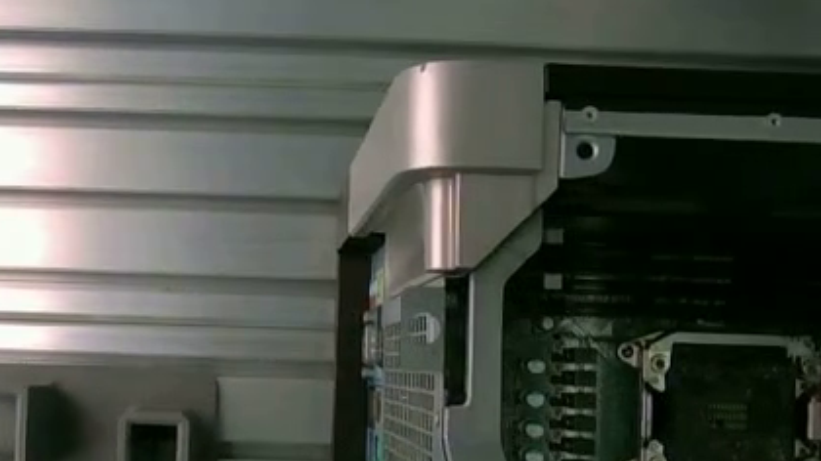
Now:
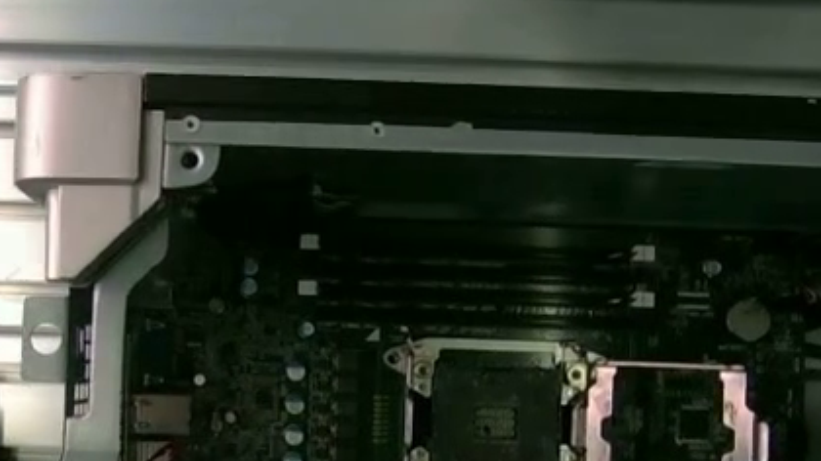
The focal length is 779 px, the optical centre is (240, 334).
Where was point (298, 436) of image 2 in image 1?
[538, 429]
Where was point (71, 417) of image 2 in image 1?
[449, 405]
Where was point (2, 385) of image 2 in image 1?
[226, 380]
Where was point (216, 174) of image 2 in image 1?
[610, 165]
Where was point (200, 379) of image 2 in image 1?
hidden
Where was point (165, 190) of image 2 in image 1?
[560, 180]
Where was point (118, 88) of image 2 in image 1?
[522, 78]
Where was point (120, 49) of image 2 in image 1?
[338, 44]
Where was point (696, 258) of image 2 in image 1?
out of view
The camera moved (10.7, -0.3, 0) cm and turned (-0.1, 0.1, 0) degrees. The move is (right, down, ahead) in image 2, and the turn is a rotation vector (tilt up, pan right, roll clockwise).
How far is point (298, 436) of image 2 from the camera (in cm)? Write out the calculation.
Same point in image 1: (538, 429)
Lens distortion: small
Without the rotation = (538, 429) rotated by (0.1, -0.1, 0) degrees = (536, 428)
Parallax in x = 536 - 298 = 238 px
Pixels from centre = 536 - 240 = 296 px
Depth = (focal length · move right - pixels from centre · move ahead) / parallax = (779 · 10.7 - 296 · 0) / 238 = (8335.3 - 0) / 238 = 8335.3 / 238 = 35.0 cm
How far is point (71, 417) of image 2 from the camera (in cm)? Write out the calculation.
Same point in image 1: (449, 405)
Lens distortion: small
Without the rotation = (449, 405) rotated by (0.1, -0.1, 0) degrees = (448, 404)
Parallax in x = 448 - 71 = 377 px
Pixels from centre = 448 - 240 = 208 px
Depth = (focal length · move right - pixels from centre · move ahead) / parallax = (779 · 10.7 - 208 · 0) / 377 = (8335.3 - 0) / 377 = 8335.3 / 377 = 22.1 cm
